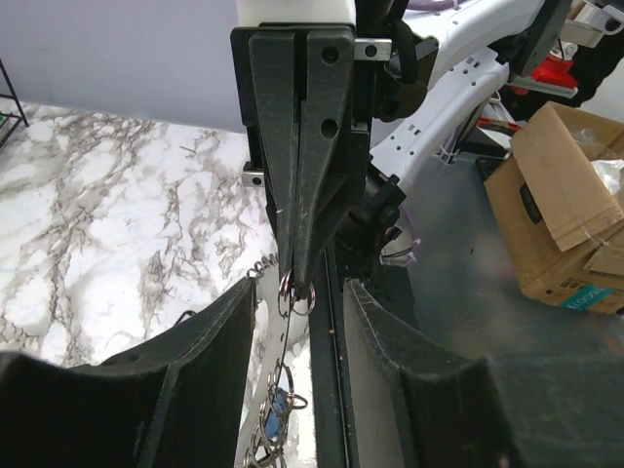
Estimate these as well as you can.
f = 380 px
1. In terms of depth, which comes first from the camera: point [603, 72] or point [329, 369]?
Point [329, 369].
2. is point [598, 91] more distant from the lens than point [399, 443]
Yes.
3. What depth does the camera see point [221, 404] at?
9.3 cm.
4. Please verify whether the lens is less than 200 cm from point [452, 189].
Yes.
